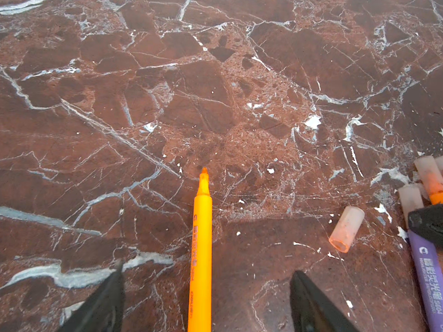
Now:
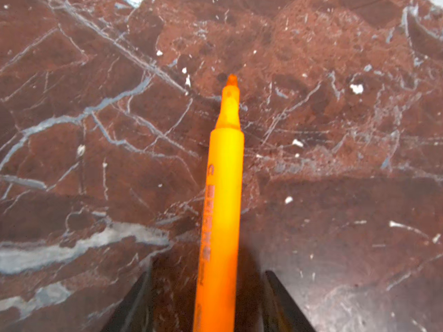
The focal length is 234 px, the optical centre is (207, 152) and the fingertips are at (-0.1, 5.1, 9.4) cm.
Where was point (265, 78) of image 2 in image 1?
[222, 167]
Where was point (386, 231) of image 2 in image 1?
[292, 247]
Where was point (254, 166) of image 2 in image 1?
[218, 215]
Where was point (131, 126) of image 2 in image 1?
[149, 197]
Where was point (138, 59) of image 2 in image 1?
[153, 159]
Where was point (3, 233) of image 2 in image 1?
[75, 263]
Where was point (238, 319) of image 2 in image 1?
[214, 303]
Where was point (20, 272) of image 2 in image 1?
[86, 286]
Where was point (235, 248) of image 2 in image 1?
[210, 261]
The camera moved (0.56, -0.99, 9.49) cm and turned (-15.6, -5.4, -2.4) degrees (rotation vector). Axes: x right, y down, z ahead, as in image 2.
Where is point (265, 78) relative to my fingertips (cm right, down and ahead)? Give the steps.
Same point in image 1: (222, 167)
Lens distortion: small, but non-square pixels can throw off triangulation
Depth ≈ 11.8 cm
Right of the camera ≈ 2.9 cm
Down from the camera ≈ -3.5 cm
Offset = (right, down, depth) - fingertips = (2.9, -3.5, 11.8) - (-0.1, 5.1, 9.4) = (3.0, -8.6, 2.4) cm
Between the fingers? no
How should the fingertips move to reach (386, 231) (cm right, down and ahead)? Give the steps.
Same point in image 1: (292, 247)
Lens distortion: small
With the camera's turn undone = (292, 247) rotated by (15.6, 5.4, 2.4) degrees = (308, 184)
Disparity in x = 308 - 386 = -78 px
Pixels from centre = 308 - 207 = 101 px
Depth = (focal length * move right - pixels from centre * move ahead) / disparity = (234 * 0.56 - 101 * 9.49) / (-78) = (131.04 - 958.49) / (-78) = -827.45 / (-78) = 10.6 cm
Right of the camera ≈ 8.1 cm
Down from the camera ≈ 3.4 cm
Offset = (right, down, depth) - fingertips = (8.1, 3.4, 10.6) - (-0.1, 5.1, 9.4) = (8.2, -1.7, 1.2) cm
Between the fingers? no
